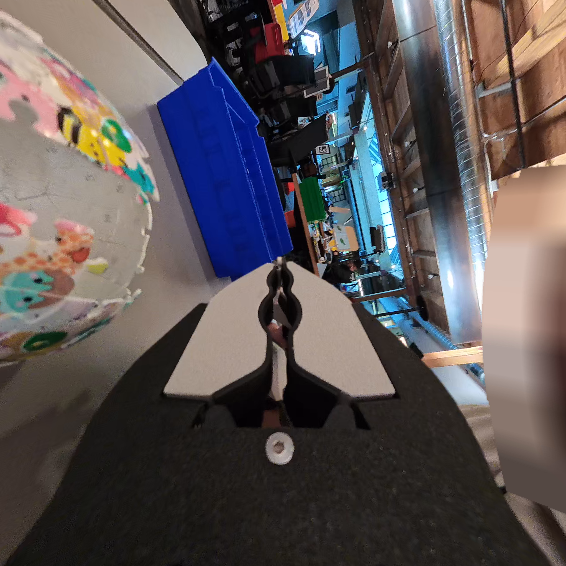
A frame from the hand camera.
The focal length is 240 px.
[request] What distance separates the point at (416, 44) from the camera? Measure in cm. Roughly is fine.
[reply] It's roughly 341 cm from the lens.
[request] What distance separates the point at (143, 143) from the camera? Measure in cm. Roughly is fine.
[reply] It's roughly 29 cm from the lens.
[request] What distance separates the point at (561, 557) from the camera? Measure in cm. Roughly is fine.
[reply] It's roughly 21 cm from the lens.
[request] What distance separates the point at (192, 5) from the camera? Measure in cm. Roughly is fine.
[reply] It's roughly 239 cm from the lens.
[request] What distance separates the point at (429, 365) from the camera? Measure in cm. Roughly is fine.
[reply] It's roughly 382 cm from the lens.
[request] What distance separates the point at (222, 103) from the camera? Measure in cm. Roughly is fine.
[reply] It's roughly 31 cm from the lens.
